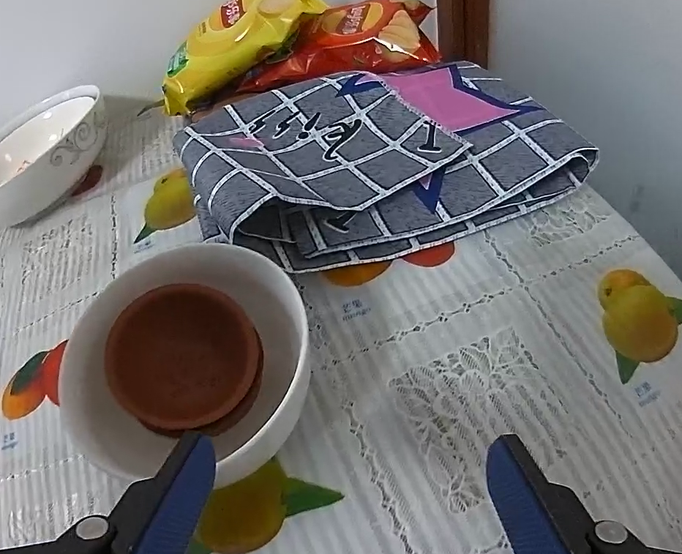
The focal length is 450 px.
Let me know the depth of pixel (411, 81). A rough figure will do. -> 13 inches
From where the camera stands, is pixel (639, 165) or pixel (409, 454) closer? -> pixel (409, 454)
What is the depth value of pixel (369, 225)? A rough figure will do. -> 11 inches
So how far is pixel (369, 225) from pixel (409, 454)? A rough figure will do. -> 5 inches
